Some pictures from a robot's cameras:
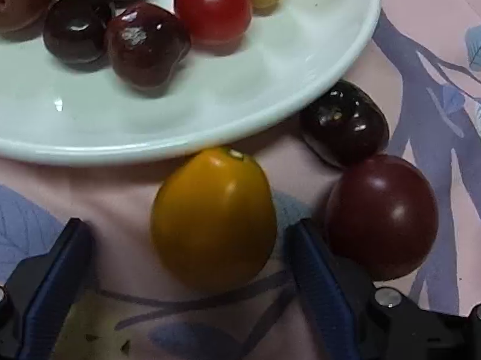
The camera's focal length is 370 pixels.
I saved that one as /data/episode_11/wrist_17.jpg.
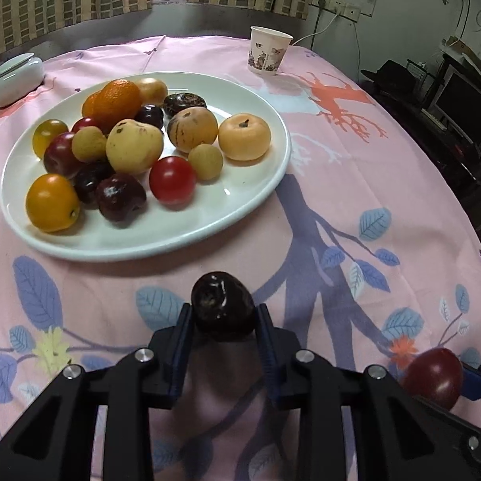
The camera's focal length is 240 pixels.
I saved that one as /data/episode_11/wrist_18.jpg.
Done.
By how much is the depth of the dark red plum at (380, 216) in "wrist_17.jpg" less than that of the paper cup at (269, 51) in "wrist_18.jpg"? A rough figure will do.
20 centimeters

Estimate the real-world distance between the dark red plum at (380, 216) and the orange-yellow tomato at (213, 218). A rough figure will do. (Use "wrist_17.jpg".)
5 centimeters

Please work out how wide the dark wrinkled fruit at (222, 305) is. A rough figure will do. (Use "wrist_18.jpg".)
3 centimeters

